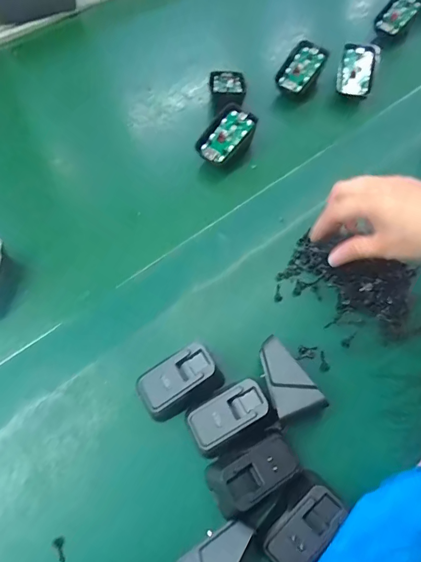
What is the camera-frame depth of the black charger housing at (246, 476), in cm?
30.1
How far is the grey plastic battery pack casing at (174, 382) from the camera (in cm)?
32.5
